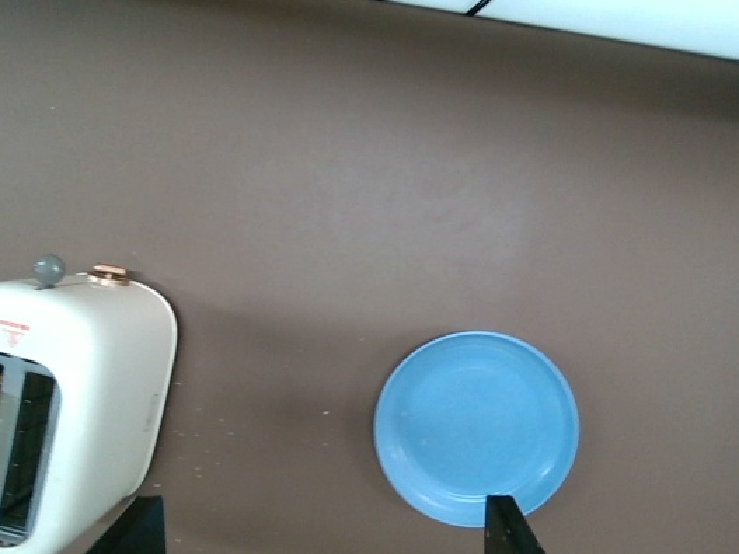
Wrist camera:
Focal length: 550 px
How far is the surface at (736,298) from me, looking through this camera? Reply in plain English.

54.3 centimetres.

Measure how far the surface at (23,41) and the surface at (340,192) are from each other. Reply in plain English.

Somewhere around 35.8 centimetres.

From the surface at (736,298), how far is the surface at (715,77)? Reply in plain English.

That's roughly 21.6 centimetres.

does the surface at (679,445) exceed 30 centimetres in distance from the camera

yes

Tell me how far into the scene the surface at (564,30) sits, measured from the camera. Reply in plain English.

I'd estimate 53.7 centimetres.

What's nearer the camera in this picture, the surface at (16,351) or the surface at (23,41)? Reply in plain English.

The surface at (16,351) is closest.

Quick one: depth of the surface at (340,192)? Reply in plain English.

That's 54.9 centimetres.

